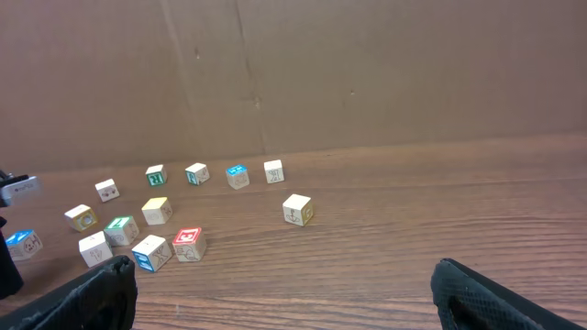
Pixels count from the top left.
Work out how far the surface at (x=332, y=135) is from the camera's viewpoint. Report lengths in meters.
I'd say 0.622 m.

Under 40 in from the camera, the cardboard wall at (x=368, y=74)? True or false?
True

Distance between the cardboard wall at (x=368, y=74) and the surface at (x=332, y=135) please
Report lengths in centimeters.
Roughly 13.8 cm.

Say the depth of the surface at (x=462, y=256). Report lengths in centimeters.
I'd say 32.0 cm.

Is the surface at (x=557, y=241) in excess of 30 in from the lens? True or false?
False

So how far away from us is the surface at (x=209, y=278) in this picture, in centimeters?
Approximately 34.7 cm.

